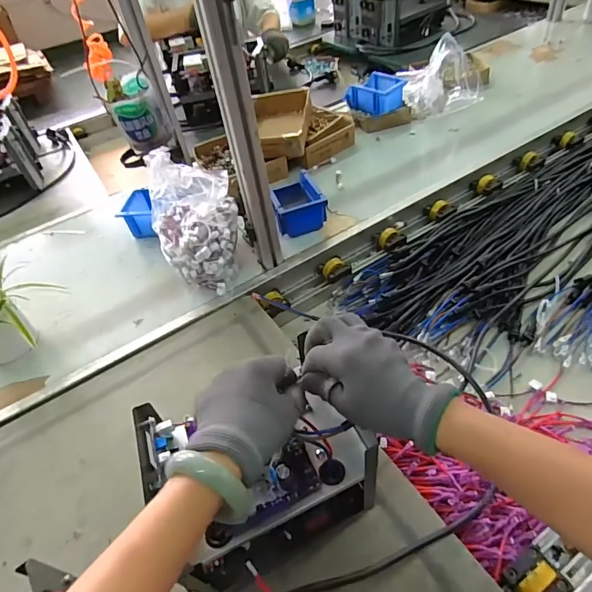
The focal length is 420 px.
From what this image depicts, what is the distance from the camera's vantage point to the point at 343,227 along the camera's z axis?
34.51 inches

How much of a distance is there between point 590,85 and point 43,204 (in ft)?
5.145

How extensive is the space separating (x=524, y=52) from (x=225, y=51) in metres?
1.296

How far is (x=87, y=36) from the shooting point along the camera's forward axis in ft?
4.511

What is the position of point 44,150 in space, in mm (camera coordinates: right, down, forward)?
(-808, -467, 1340)

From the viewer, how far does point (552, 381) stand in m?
0.668

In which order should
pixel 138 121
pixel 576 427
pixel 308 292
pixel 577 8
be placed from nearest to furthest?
1. pixel 138 121
2. pixel 576 427
3. pixel 308 292
4. pixel 577 8

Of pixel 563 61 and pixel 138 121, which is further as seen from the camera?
pixel 563 61

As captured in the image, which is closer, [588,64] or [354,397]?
[354,397]

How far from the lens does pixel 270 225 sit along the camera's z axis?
2.485 feet

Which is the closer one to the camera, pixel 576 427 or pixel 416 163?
pixel 576 427

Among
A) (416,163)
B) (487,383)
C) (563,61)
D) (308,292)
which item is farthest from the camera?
(563,61)

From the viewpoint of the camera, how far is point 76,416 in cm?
65.3

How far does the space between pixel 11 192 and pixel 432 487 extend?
1.231m

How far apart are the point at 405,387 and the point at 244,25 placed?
1.751m

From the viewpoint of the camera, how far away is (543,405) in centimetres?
64.7

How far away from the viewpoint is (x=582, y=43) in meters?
1.387

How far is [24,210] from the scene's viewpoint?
3.688ft

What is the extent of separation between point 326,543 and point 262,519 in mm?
159

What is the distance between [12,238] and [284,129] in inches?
29.60

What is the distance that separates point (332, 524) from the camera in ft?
1.645

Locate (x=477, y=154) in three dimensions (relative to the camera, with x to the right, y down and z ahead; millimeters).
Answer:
(504, -393, 1156)

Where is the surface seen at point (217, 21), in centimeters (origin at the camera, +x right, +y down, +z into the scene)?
(-9.8, -34.0, 51.6)
